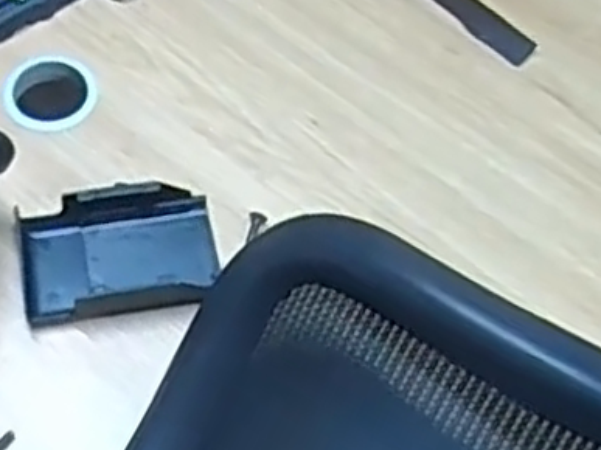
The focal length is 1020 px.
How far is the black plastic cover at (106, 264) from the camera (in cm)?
66.1
